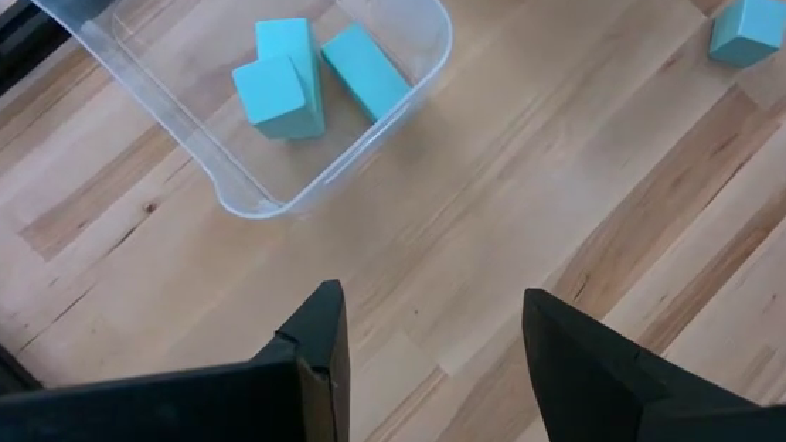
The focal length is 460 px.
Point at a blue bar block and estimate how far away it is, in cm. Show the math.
Location: (367, 72)
Endpoints: (338, 36), (393, 106)
Size in pixels = √((393 - 338)² + (106 - 36)²) = 89 px
Real size ≈ 5.4 cm
Depth = focal length · real size / size in pixels = 460 · 5.4 / 89 = 27.9 cm
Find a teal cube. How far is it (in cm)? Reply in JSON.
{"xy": [748, 30], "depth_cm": 28.4}
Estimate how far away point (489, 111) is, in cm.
30.0
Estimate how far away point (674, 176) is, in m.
0.31
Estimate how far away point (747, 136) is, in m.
0.31
